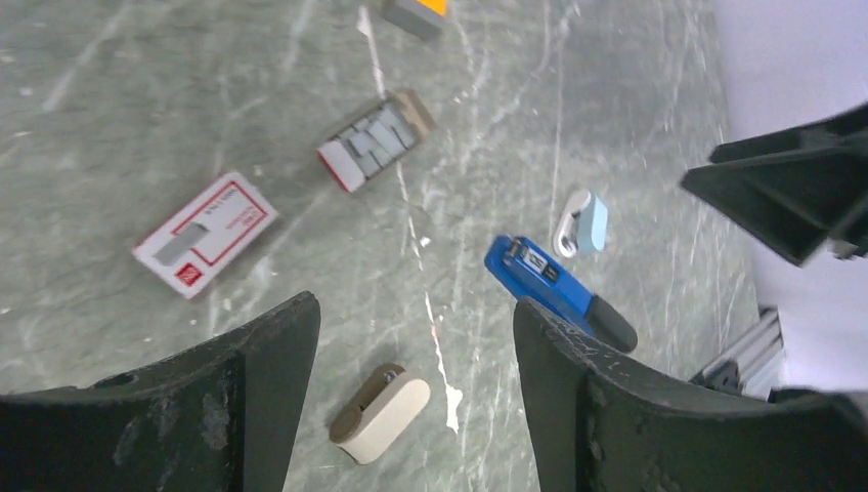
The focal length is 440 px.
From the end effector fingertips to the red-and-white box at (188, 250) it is 150 millimetres.
